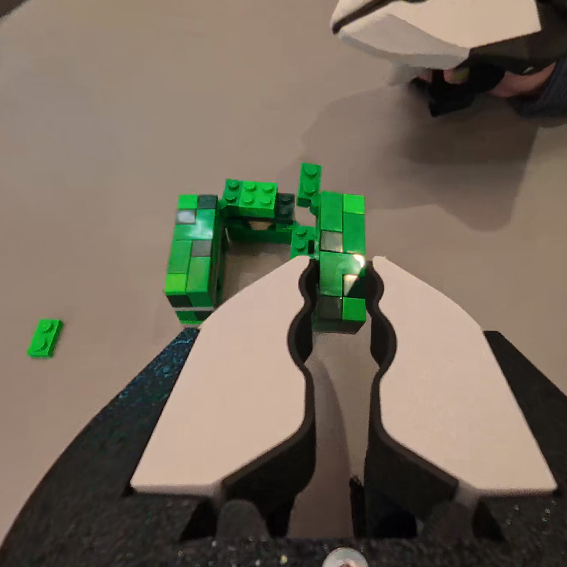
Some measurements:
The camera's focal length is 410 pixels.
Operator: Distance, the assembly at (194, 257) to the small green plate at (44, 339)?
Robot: approx. 7.2 centimetres
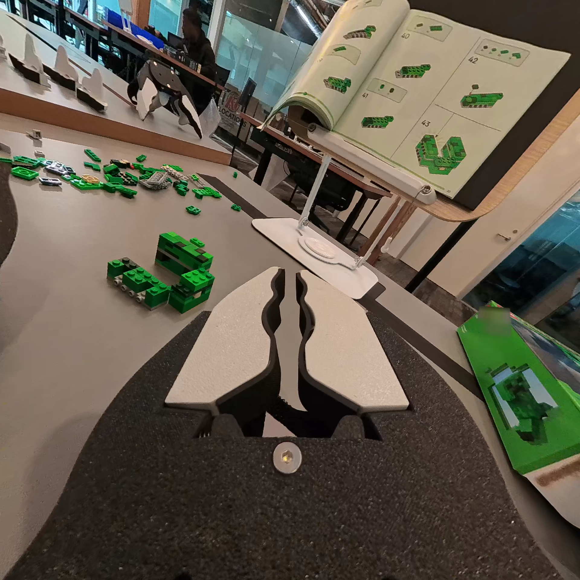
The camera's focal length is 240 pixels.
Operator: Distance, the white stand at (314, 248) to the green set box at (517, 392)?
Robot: approx. 31.9 centimetres
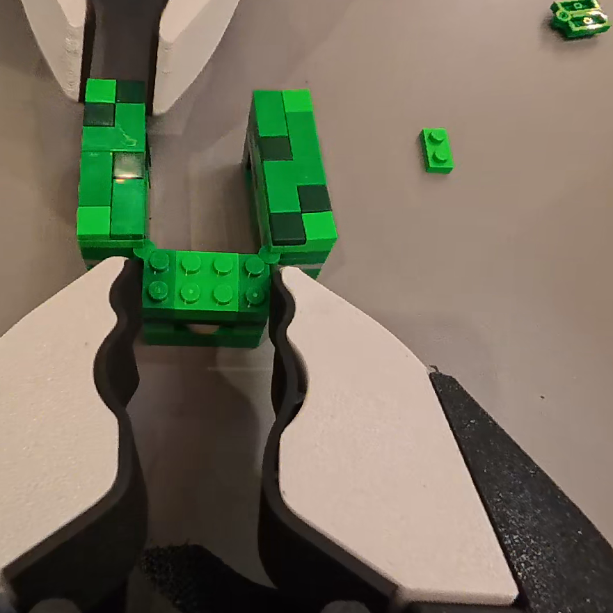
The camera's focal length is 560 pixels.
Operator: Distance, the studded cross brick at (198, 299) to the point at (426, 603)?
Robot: approx. 8.8 centimetres
